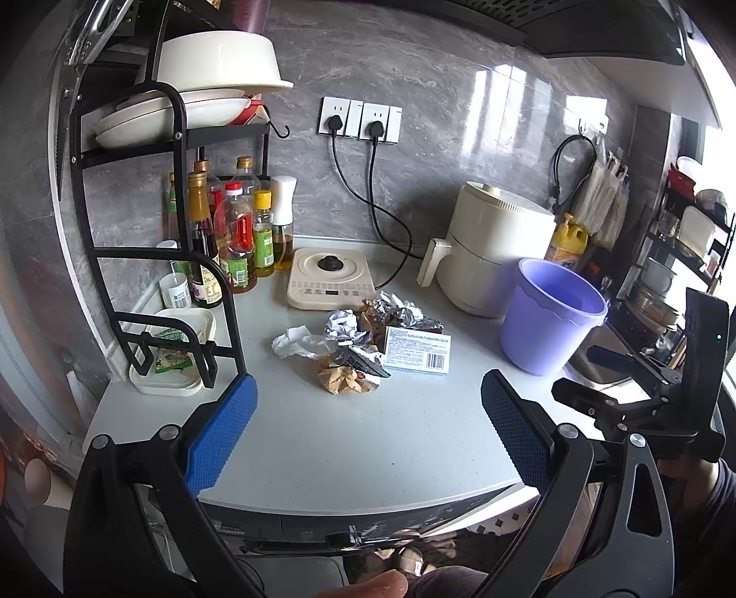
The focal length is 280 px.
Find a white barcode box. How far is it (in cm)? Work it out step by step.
Location: (410, 349)
Edges: (414, 370), (420, 330)
Span in the image = √((420 - 414)² + (370 - 330)²) = 40 px
Real span ≈ 6.3 cm
Distance from the camera = focal length · real span / span in the image = 280 · 6.3 / 40 = 44.1 cm
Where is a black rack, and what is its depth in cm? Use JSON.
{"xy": [185, 140], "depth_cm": 18.5}
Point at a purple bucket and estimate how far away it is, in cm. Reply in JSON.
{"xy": [555, 308], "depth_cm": 36.2}
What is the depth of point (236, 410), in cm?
9.1
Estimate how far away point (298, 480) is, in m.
0.266
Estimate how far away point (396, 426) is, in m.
0.349
